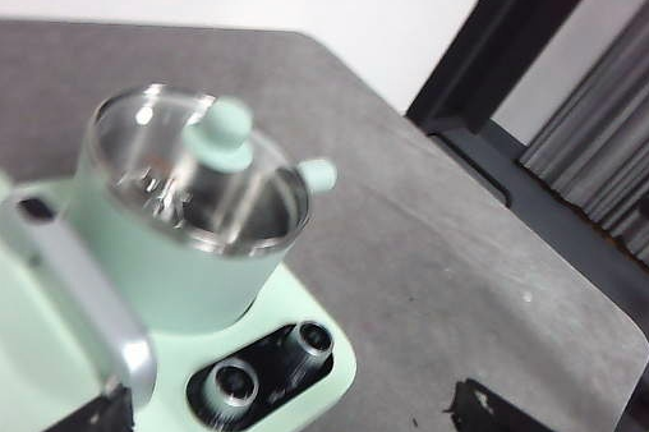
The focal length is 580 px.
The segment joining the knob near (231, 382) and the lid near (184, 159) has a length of 148 mm.
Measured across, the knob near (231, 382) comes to 39 mm.
